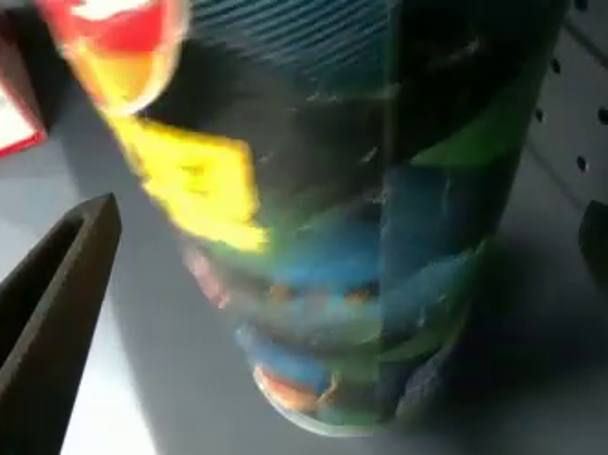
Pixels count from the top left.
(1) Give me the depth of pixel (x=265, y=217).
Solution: Maybe 0.081 m.
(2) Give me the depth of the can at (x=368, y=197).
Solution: Maybe 0.076 m.
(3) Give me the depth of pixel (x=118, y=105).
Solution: Maybe 0.074 m.
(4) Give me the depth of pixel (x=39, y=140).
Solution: Maybe 0.260 m.
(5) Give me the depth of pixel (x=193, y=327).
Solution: Maybe 0.216 m.
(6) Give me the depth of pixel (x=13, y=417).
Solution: Maybe 0.079 m.
